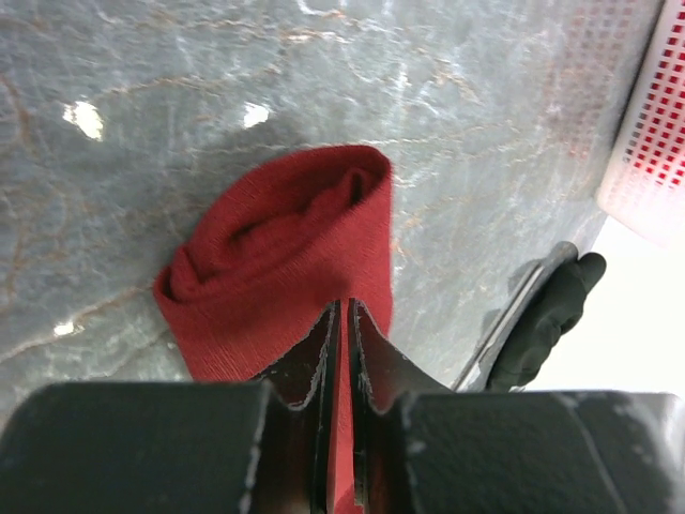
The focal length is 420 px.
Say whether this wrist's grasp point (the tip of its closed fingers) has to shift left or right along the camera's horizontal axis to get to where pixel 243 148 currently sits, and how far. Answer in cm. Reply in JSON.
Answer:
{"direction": "left", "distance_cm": 3.1}

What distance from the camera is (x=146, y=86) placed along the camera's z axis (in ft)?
0.331

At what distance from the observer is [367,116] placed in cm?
16.3

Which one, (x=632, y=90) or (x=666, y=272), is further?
(x=666, y=272)

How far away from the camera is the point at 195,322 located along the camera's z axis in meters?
0.119

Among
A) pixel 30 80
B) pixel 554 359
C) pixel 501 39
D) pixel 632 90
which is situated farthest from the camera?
pixel 554 359

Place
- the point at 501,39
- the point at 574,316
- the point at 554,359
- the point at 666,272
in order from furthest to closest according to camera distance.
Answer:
1. the point at 554,359
2. the point at 666,272
3. the point at 574,316
4. the point at 501,39

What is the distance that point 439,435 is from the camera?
0.033 m

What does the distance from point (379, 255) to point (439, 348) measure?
0.720 feet

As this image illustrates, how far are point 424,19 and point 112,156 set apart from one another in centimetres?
12.6

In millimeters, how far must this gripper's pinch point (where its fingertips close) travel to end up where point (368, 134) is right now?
71

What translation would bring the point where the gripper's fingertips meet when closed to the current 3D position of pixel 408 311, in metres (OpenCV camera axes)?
(0.040, 0.015, 0.119)

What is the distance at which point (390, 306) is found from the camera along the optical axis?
178 mm

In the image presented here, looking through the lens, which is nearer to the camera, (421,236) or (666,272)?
(421,236)

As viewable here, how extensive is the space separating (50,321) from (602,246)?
0.795 metres

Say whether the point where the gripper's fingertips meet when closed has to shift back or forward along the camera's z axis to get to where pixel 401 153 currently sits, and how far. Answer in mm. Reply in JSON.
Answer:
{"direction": "forward", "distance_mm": 40}

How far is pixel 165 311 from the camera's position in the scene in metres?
0.117

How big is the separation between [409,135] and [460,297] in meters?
0.176

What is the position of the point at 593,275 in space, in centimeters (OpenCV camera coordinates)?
(35.6, 2.5, 60.5)

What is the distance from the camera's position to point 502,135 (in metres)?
0.258

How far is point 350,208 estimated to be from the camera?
131 mm

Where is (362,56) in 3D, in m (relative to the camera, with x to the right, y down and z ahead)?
(0.005, -0.071, 0.147)

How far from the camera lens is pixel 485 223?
0.299 m

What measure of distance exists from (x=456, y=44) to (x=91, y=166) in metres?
0.156

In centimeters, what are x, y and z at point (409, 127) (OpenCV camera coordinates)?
(2.7, -5.8, 18.5)

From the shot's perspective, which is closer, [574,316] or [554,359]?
[574,316]

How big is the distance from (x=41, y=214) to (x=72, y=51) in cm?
3.7
